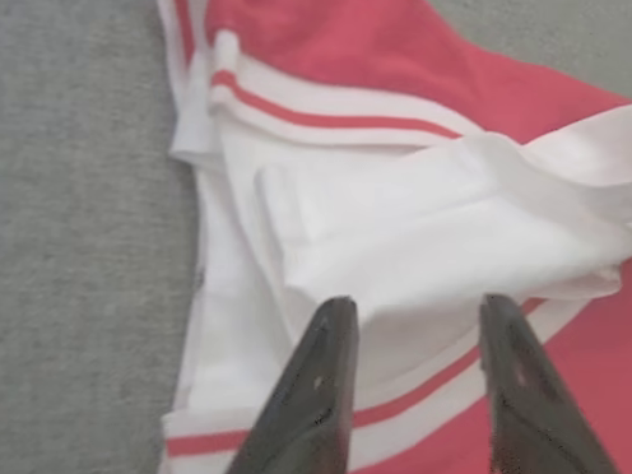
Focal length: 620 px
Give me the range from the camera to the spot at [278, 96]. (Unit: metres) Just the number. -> 0.152
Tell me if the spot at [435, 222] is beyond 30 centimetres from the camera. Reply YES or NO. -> NO.
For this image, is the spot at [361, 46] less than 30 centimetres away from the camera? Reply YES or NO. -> YES.
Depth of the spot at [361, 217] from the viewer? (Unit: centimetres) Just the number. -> 14.6
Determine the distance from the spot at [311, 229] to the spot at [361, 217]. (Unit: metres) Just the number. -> 0.013
